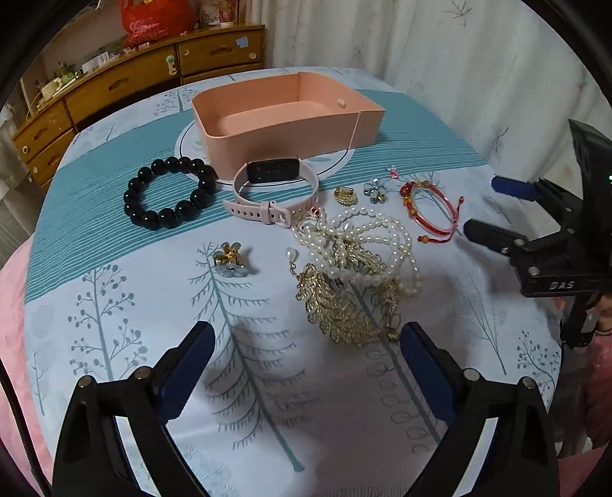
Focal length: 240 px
Question: Find the depth of the pink smartwatch at (275,187). Use cm. Answer in a sentence.
Answer: The pink smartwatch at (275,187) is at a depth of 19.0 centimetres.

Question: What's the distance to the tree-print cloth at (268,382) from the camera position, in cm? Answer in a sentence.
Answer: From the viewpoint of this photo, the tree-print cloth at (268,382) is 12.1 centimetres away.

Question: Measure how far the pink smartwatch at (275,187) and the empty pink box at (287,115) are from each other. Use cm. Answer in a sentence.
Answer: The direct distance between the pink smartwatch at (275,187) and the empty pink box at (287,115) works out to 13.3 centimetres.

Question: Say which is more distant from the camera: the flower brooch at (230,260) or the empty pink box at (287,115). Answer in a sentence.
Answer: Between the flower brooch at (230,260) and the empty pink box at (287,115), the more distant from the lens is the empty pink box.

Question: In terms of depth, which comes first from the camera: point (254,321) or point (184,101)? Answer in a sentence.
Answer: When point (254,321) and point (184,101) are compared by distance to the camera, the closer is point (254,321).

Question: Estimate how far the flower brooch at (230,260) lies from point (141,215) in the physical scene. Use cm. Answer in a sentence.
Answer: Taking depth into account, point (141,215) and the flower brooch at (230,260) are 9.4 centimetres apart.

Question: What depth does the camera see point (220,228) at, in cm? Answer in a sentence.
Answer: Seen from the camera, point (220,228) lies at a depth of 16.6 centimetres.

Question: More than 31 centimetres between the camera and point (141,215)? Yes or no?
Answer: no

